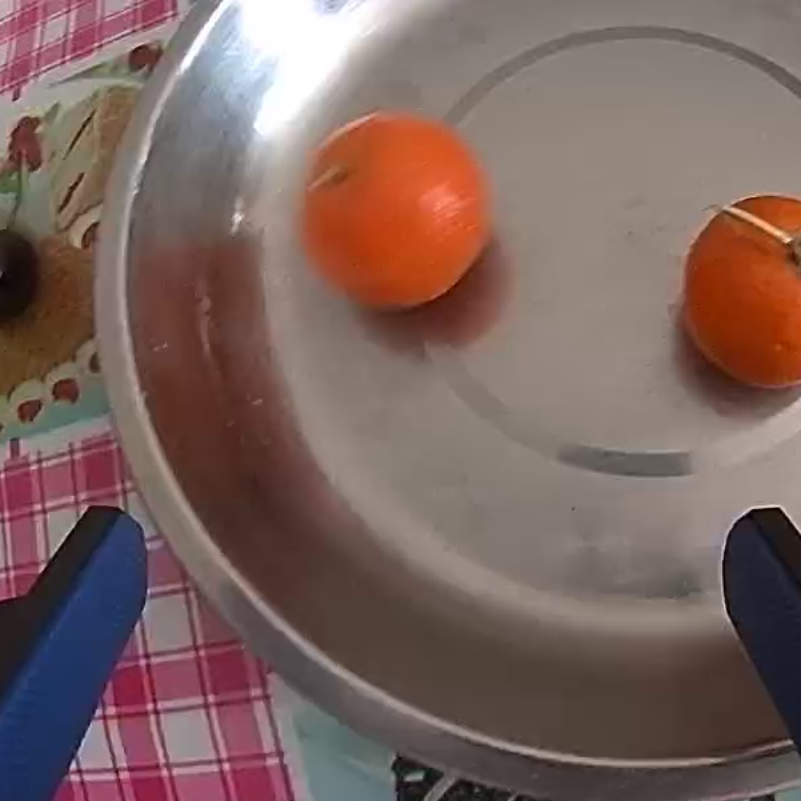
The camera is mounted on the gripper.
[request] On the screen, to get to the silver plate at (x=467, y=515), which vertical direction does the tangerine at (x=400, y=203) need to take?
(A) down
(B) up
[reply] (A)
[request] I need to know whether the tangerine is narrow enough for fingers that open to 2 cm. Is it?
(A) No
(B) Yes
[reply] (A)
